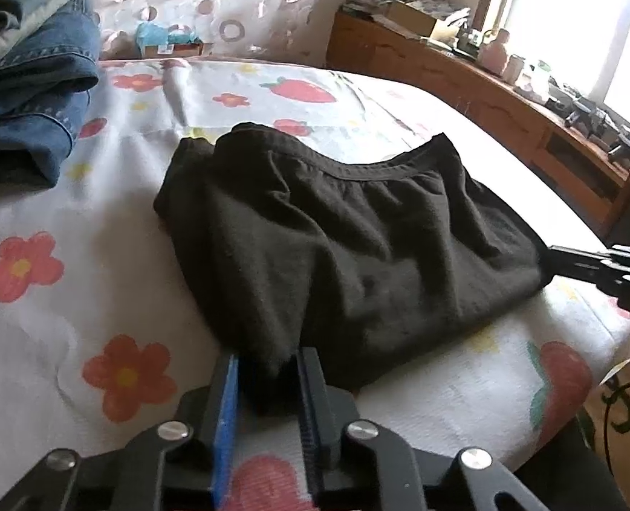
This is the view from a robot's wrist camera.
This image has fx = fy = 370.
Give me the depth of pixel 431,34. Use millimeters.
Looks like 1510 mm.

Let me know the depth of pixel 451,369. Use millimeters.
That's 158 mm.

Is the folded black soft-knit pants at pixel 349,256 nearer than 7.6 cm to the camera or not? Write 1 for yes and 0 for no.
0

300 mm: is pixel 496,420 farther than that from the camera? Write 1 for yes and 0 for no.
0

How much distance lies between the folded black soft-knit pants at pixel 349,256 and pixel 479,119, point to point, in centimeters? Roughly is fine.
approx 150 cm

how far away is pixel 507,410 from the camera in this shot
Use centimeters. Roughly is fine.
Its depth is about 15 cm.

